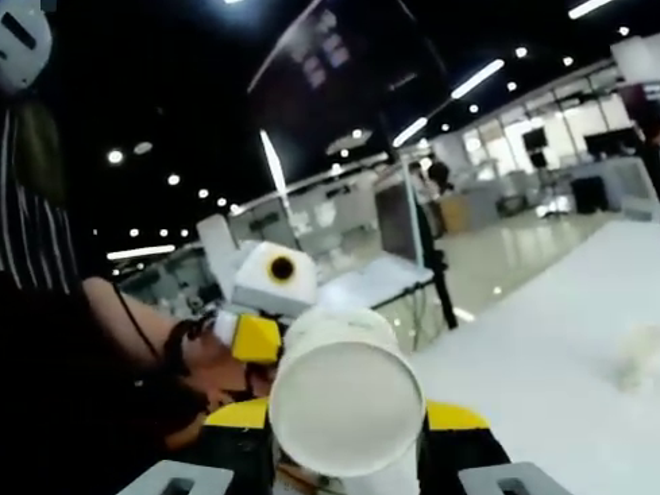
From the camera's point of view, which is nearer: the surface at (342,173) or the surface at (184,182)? The surface at (184,182)
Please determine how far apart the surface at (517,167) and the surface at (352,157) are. 3.32 m
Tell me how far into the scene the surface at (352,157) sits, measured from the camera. 5.69 m
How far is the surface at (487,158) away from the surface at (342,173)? 2.97 m
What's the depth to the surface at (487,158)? 4.85 m
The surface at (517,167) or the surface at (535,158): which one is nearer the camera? The surface at (535,158)
